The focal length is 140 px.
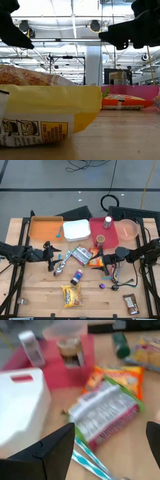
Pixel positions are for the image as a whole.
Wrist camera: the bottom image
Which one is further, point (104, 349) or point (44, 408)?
point (104, 349)

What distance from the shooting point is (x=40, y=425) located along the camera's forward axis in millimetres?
315

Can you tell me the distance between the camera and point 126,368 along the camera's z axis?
353 mm

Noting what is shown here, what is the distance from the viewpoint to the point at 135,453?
0.239m

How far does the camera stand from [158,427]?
8.6 cm

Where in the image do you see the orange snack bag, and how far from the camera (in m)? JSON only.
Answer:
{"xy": [124, 378], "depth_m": 0.325}

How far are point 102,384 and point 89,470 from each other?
180 millimetres

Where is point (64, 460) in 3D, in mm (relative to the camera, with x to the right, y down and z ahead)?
(-9, 34, 83)

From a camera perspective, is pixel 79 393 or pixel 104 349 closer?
pixel 79 393

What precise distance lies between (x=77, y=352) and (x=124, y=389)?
139 mm

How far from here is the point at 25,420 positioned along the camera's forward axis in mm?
353

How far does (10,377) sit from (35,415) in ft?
0.474

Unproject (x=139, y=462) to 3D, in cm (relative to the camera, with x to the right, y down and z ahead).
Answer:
(9.9, 10.4, 22.7)

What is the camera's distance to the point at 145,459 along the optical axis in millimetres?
228

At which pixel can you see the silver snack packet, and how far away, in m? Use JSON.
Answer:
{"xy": [104, 414], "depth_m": 0.263}

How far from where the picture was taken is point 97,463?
9.22 inches

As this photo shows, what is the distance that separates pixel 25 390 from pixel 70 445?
333 millimetres

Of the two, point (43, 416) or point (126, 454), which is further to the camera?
point (43, 416)

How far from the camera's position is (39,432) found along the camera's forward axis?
1.014 feet
